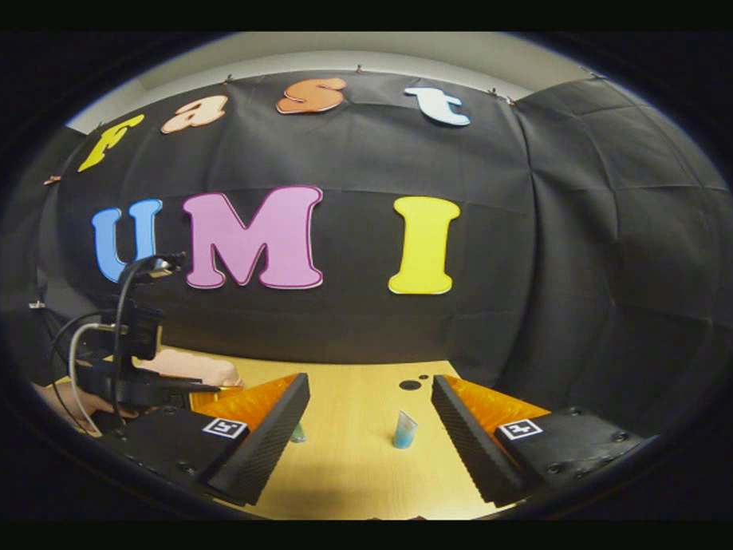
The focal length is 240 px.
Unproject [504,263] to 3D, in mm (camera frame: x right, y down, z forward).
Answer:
(391, -47, 603)

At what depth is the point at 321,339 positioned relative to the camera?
0.625 metres

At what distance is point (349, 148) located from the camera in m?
0.500

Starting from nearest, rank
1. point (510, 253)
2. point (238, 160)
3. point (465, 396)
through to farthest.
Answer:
point (465, 396)
point (238, 160)
point (510, 253)

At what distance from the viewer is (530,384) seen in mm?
577

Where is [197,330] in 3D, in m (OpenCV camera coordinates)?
(-0.533, 0.180, 0.593)

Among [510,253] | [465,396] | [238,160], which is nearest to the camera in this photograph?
[465,396]

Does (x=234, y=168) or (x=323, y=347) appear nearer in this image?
(x=234, y=168)

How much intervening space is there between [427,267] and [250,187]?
494 mm

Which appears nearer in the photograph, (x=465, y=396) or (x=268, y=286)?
(x=465, y=396)

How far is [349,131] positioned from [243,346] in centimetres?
73.3

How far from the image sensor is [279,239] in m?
0.539

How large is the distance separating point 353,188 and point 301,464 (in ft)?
2.144

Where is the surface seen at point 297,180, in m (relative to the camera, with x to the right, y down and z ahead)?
(-0.159, -0.254, 0.509)

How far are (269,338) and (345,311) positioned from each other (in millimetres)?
239

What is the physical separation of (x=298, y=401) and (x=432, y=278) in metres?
0.532

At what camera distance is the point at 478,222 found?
571 mm

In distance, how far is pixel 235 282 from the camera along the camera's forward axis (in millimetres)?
558

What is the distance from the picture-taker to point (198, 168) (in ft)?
1.514

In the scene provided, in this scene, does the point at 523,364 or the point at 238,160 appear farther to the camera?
the point at 523,364

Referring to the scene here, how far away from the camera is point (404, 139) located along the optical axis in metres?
0.504

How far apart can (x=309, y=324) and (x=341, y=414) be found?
0.276m

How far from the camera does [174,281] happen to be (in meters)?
0.537
